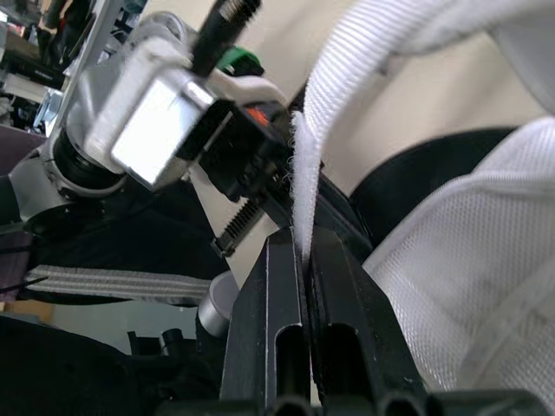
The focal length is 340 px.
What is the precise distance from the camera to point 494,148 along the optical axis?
0.435 feet

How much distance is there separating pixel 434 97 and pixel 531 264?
0.105 meters

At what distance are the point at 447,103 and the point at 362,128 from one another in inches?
1.91

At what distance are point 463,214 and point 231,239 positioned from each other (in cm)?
11.7

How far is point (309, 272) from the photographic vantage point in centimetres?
7.9

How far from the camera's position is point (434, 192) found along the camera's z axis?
14.7 cm

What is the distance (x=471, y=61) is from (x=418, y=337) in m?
0.137

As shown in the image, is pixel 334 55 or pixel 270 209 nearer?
pixel 334 55

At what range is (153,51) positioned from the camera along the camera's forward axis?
103 mm

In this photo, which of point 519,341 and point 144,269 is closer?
point 519,341

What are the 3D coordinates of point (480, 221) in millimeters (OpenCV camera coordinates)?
(74, 4, 121)

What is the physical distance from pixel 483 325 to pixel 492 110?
4.00 inches

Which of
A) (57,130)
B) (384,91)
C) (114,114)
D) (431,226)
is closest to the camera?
(114,114)

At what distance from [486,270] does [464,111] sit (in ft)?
0.288

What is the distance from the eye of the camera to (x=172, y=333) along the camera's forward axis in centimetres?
55.5

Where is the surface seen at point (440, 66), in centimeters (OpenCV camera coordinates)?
(8.8, -7.7, 17.7)

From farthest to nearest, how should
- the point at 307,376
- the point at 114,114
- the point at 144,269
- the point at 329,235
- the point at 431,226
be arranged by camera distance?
the point at 144,269
the point at 431,226
the point at 114,114
the point at 329,235
the point at 307,376

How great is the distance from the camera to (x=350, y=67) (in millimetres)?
63

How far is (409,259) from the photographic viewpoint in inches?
5.40

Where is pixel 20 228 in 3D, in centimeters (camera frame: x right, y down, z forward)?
(-21.6, 1.5, 28.0)

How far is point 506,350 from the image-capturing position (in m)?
0.101

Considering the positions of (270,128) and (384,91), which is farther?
(384,91)

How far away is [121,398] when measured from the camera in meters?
0.254
